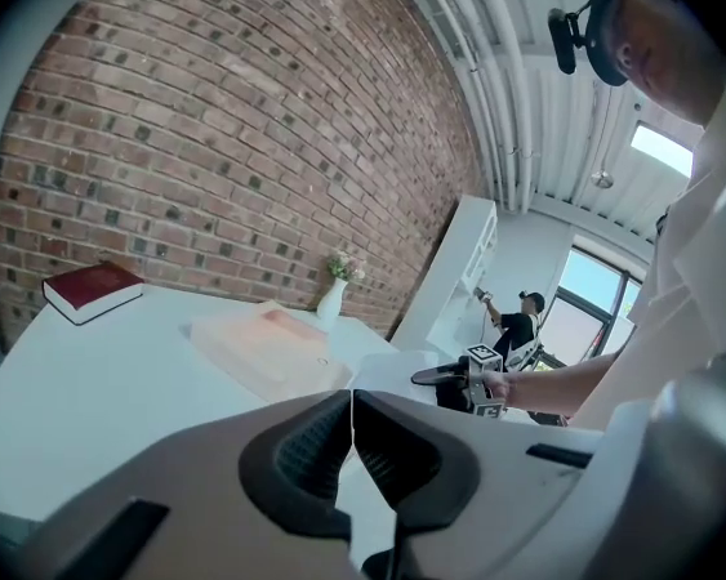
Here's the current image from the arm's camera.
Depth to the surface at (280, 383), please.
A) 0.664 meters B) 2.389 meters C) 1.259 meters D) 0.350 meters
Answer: D
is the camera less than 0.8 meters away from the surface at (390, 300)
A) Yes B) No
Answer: B
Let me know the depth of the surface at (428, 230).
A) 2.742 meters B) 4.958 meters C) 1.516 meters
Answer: C
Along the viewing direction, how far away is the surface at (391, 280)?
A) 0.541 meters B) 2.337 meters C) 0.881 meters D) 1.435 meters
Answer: D
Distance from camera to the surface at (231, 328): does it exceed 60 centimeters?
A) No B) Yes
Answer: A
